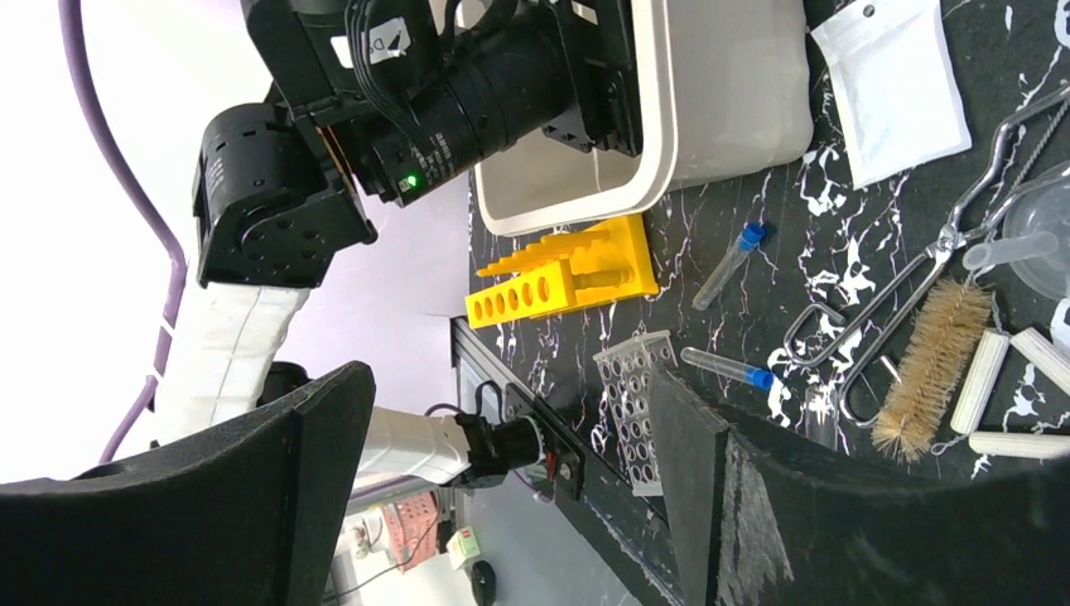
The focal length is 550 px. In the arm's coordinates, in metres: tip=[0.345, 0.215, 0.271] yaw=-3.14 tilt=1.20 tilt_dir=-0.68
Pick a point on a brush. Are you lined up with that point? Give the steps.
Brush: pixel (953, 318)
Where the gripper would land if lowered straight down: (974, 286)
Offset right in the picture ≈ -0.003 m
Offset up in the picture ≈ -0.016 m
Picture right, in the arm's axes = (cos(yaw), sin(yaw)) = (cos(-3.14), sin(-3.14)) = (-1.000, -0.002)
Picture up, in the arm's axes = (-sin(yaw), cos(yaw)) = (0.002, -1.000)
Move = offset right × picture right + offset up × picture up = -0.003 × (-1.000, -0.002) + (-0.016) × (0.002, -1.000) = (0.003, 0.016) m
New position = tip + move = (0.345, 0.215) + (0.003, 0.016) = (0.348, 0.231) m
Length of the move = √(0.003² + 0.016²) = 0.016 m
Lined up (within 0.02 m)? 0.016 < 0.02, so yes
